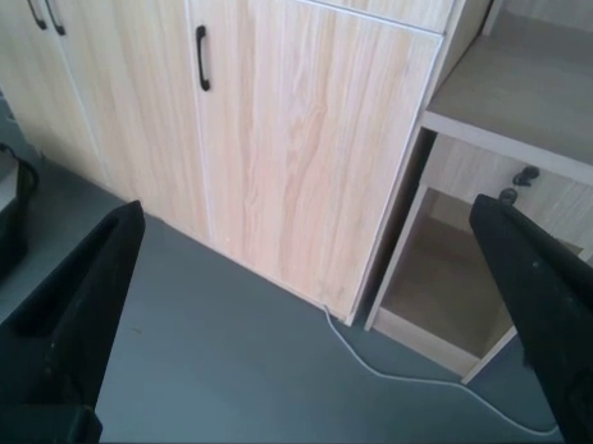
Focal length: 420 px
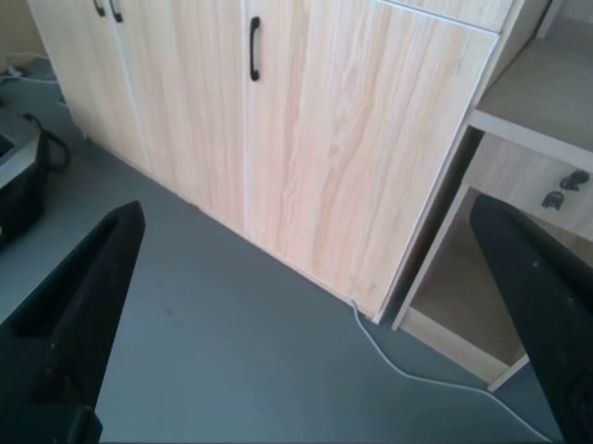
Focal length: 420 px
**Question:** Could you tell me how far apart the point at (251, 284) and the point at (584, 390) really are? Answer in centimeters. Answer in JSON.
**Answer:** {"result_cm": 103.0}

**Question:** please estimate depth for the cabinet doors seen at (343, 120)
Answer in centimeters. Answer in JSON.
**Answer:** {"result_cm": 74.1}

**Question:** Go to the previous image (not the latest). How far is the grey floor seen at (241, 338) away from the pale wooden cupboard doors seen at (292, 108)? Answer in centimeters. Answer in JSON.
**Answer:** {"result_cm": 56.8}

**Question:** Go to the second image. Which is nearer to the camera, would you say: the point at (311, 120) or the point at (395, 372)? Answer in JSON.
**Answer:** {"result": "point at (311, 120)"}

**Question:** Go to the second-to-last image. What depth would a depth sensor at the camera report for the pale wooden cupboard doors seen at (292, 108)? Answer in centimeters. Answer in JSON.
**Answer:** {"result_cm": 70.1}

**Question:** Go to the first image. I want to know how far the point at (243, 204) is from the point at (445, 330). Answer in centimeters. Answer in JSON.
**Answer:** {"result_cm": 53.5}

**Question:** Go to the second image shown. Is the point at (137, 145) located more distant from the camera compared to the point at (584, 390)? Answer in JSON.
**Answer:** {"result": true}

